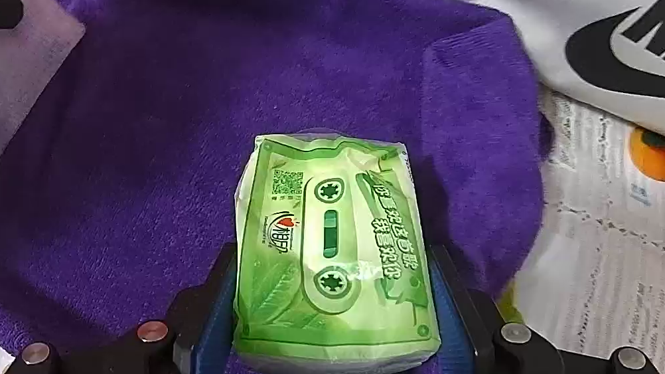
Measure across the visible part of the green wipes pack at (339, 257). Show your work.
Actual span ≈ 5.0 cm
Edges: (238, 256), (425, 258)
Span in pixels = √((425 - 238)² + (258 - 256)²) = 187 px
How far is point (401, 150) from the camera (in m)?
0.138
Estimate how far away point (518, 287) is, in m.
0.151
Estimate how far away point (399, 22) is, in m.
0.186
